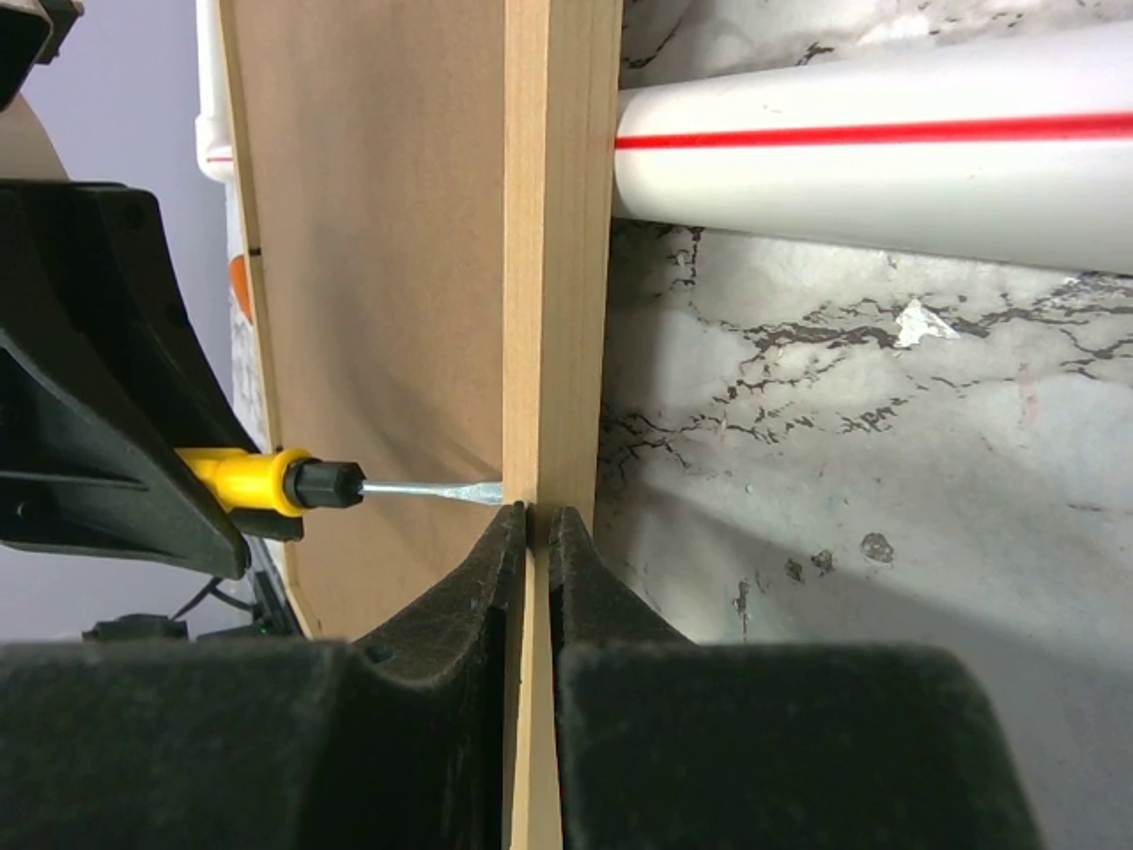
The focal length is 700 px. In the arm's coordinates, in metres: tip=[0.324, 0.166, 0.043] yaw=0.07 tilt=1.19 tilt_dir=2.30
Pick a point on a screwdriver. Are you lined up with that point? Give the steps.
Screwdriver: at (289, 482)
Where the gripper would land, going straight down: (656, 506)
Gap right in the image ≈ -0.072 m
Gap up in the image ≈ 0.005 m
Image right, in the arm's axes = (cos(yaw), sin(yaw)) = (cos(0.07), sin(0.07)) = (0.998, 0.070)
Image up, in the arm's axes = (-sin(yaw), cos(yaw)) = (-0.070, 0.998)
Move = gap right · image right + gap up · image up = -0.072 · (0.998, 0.070) + 0.005 · (-0.070, 0.998) = (-0.072, 0.000) m
Target = tip + move = (0.324, 0.166) + (-0.072, 0.000) = (0.252, 0.166) m
Distance to move = √((-0.072)² + 0.000²) = 0.072 m
Lined up (within 0.02 m)? 0.072 ≥ 0.02, so no
